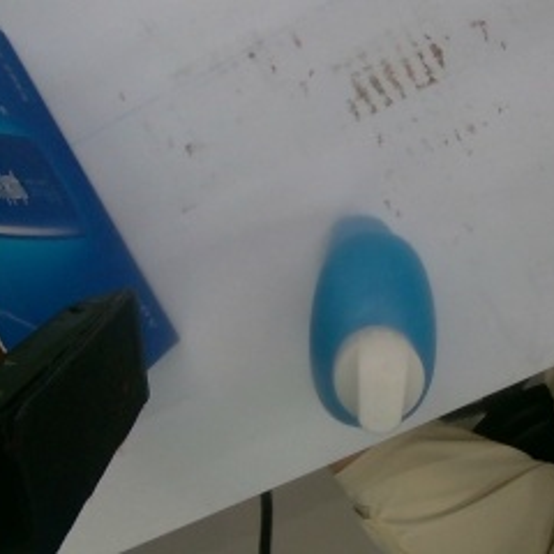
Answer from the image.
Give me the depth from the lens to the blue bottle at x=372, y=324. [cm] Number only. 19.3
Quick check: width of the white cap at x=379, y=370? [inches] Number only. 1.3
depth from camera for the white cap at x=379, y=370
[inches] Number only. 6.8
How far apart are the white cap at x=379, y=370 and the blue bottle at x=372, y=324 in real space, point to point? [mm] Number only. 24
